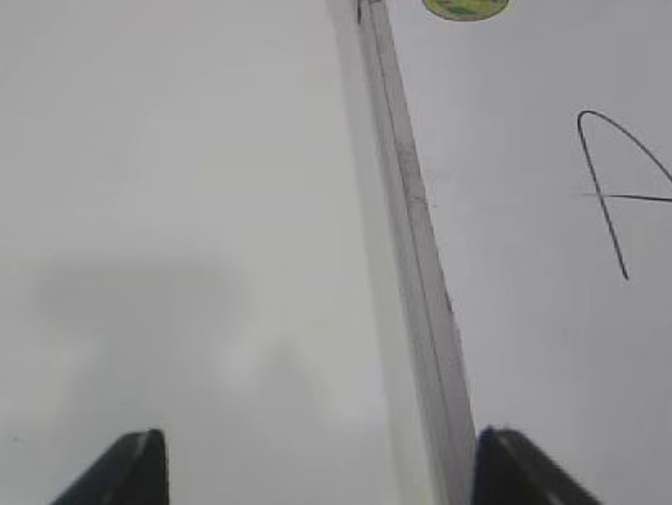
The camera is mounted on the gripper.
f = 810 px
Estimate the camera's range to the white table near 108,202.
460 mm
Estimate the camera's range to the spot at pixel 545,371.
368 mm
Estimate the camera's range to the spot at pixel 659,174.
441 mm
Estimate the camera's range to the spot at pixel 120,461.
103 mm
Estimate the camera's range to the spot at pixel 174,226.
445 mm
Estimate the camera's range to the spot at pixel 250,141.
488 mm
